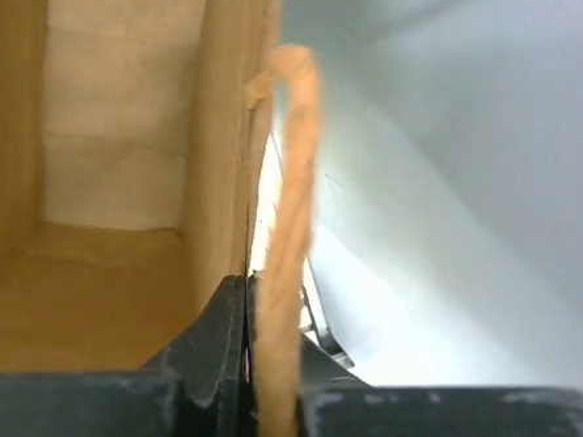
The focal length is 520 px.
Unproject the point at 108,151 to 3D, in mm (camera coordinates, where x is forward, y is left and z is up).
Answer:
(254, 92, 34)

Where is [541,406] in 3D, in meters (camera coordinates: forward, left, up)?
(0.034, -0.016, -0.012)

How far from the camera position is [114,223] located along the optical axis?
26.3 centimetres

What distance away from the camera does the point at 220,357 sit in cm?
8.5

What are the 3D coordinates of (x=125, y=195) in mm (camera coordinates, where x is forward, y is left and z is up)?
(261, 86, 12)

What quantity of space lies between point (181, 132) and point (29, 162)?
73 millimetres

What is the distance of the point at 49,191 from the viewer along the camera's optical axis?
0.824 feet

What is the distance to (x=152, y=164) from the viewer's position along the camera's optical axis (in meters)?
0.26

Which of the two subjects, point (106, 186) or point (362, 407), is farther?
point (106, 186)

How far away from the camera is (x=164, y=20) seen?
237 mm

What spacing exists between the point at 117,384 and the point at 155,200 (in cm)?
24.0

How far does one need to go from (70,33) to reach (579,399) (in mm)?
253

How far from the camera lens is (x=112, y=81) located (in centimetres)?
24.3

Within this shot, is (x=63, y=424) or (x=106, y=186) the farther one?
(x=106, y=186)

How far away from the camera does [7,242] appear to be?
21.8cm

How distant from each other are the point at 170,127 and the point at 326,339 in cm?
30.5

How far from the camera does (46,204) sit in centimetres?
25.2

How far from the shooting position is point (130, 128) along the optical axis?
0.827 ft

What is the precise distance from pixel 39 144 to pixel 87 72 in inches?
1.66
